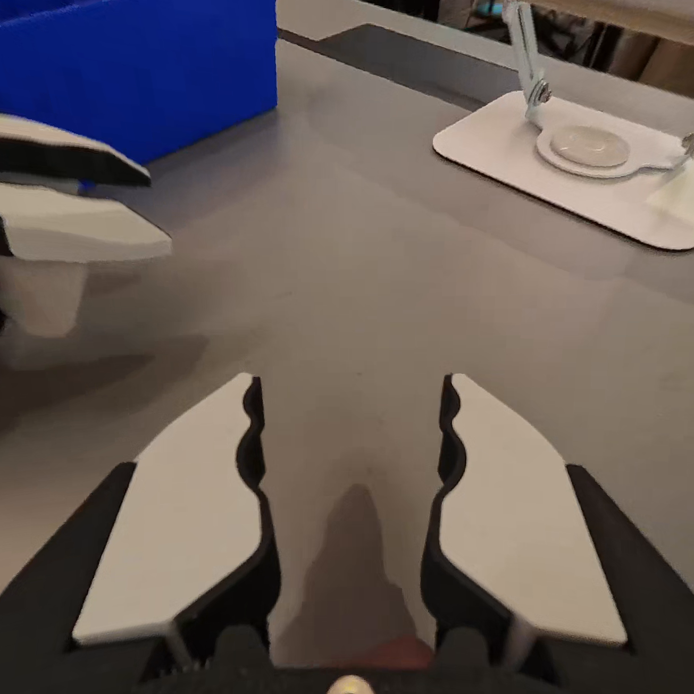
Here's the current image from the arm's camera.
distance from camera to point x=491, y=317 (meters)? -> About 0.263 m from the camera.
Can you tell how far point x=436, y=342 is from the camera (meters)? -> Somewhere near 0.249 m.
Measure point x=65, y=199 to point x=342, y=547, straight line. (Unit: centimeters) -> I'd say 17.0 cm.
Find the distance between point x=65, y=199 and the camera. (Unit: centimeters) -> About 16.9 cm from the camera.
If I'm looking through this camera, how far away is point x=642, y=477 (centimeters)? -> About 19.1 cm.
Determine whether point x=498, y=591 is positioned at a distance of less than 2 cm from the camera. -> No
